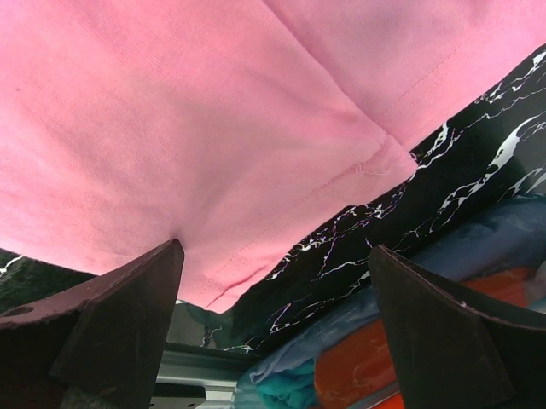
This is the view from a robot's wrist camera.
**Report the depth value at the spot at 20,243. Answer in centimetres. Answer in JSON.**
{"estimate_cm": 12.4}

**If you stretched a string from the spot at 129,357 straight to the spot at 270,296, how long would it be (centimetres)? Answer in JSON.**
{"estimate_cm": 13.0}

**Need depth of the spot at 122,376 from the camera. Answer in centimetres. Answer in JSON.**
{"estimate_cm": 9.4}

